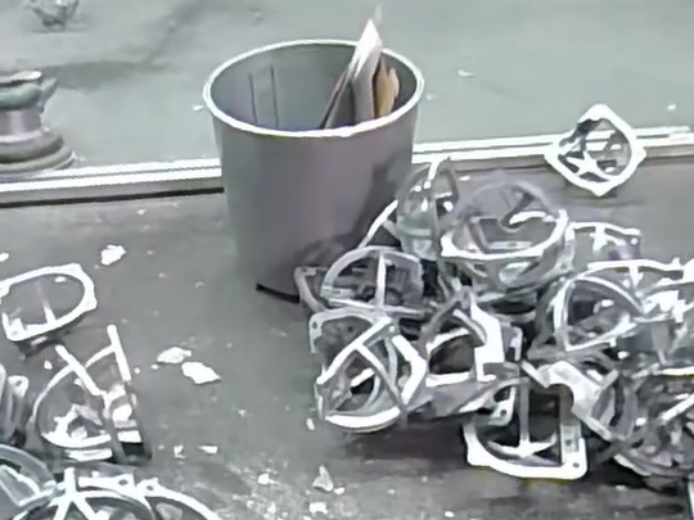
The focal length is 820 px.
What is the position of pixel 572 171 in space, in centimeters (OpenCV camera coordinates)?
(24.1, -9.4, 91.4)

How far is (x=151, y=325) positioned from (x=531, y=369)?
13.24 inches

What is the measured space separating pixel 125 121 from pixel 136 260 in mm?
412

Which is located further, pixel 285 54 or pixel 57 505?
pixel 285 54

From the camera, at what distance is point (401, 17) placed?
54.73 inches

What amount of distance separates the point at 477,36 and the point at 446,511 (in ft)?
3.097

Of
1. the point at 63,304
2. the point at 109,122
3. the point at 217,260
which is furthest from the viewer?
the point at 109,122

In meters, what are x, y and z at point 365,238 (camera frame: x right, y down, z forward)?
(0.014, -0.017, 0.685)

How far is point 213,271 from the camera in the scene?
79.0 centimetres

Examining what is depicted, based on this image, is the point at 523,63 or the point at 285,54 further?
the point at 523,63

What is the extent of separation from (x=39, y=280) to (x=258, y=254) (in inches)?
7.71

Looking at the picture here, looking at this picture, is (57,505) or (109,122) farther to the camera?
(109,122)

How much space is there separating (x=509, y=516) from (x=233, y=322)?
0.299m

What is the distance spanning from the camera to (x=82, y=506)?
42.7 cm

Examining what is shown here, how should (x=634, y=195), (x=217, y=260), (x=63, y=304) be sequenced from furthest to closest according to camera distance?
(x=634, y=195), (x=217, y=260), (x=63, y=304)

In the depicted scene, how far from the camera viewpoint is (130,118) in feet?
3.830

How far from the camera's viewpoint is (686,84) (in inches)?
44.94

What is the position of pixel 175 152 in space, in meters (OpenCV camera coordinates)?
(-0.242, -0.150, 1.153)

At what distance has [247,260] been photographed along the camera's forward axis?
0.757 meters

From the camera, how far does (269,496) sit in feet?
1.867

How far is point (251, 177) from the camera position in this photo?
707 mm

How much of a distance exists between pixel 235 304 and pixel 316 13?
31.57 inches

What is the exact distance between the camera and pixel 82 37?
1.315 meters
